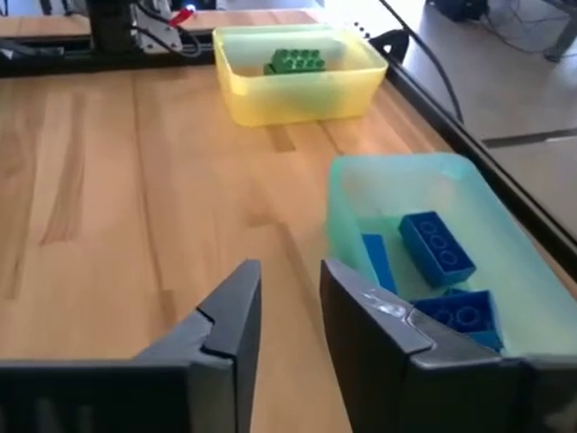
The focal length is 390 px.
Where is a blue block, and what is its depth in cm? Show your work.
Pixel: (439, 256)
Opposite edges: (408, 215), (457, 282)
Size in the image = √((457 − 408)² + (282 − 215)²) = 83 px
Actual size ≈ 6.9 cm
Depth = focal length × actual size / size in the image = 390 × 6.9 / 83 = 32.4 cm
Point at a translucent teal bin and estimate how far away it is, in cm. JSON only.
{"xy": [382, 187], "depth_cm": 34.6}
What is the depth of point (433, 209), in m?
0.361
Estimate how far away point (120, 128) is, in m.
0.433
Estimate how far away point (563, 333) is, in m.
0.246
